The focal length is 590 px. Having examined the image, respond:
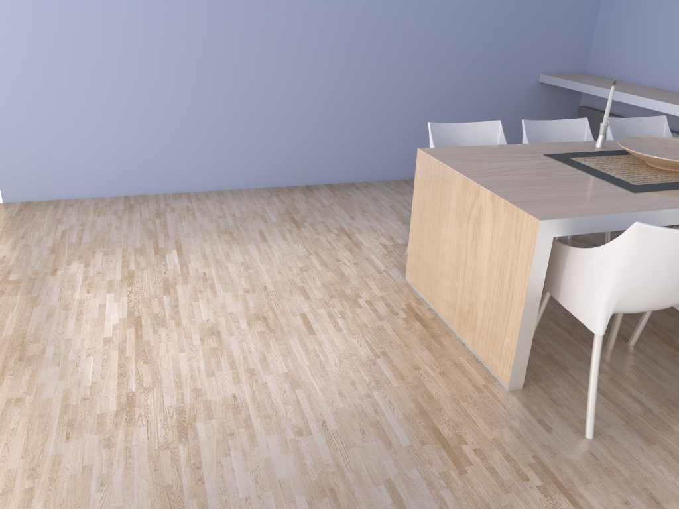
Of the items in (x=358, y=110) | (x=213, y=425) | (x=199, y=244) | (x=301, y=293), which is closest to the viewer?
(x=213, y=425)

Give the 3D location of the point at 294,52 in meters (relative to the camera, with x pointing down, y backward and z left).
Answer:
(-1.43, -4.18, 0.32)

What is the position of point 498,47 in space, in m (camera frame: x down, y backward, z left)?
(-1.64, -4.64, -1.26)

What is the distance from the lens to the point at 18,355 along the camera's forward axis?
2.40 m

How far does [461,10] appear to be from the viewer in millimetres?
4429

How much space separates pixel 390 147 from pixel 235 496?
134 inches

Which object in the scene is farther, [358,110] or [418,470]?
[358,110]

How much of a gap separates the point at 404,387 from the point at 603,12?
13.0 ft

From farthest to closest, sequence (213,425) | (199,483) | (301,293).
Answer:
(301,293) > (213,425) > (199,483)

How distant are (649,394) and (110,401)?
2.08 m

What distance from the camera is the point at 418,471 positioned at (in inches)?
75.0

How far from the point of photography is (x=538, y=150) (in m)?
2.94

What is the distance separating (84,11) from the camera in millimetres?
3686

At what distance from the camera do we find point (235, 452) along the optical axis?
76.7 inches

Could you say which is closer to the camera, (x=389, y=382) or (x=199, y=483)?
(x=199, y=483)

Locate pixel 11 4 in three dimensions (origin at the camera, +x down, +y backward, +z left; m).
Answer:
(-1.51, -3.56, 1.98)

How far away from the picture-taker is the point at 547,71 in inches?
191

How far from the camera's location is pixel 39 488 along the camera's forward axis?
178cm

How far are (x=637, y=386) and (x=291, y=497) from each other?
4.86ft

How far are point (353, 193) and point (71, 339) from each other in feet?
8.06

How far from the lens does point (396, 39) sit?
14.3ft

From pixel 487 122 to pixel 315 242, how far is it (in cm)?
121

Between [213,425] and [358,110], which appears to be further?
[358,110]
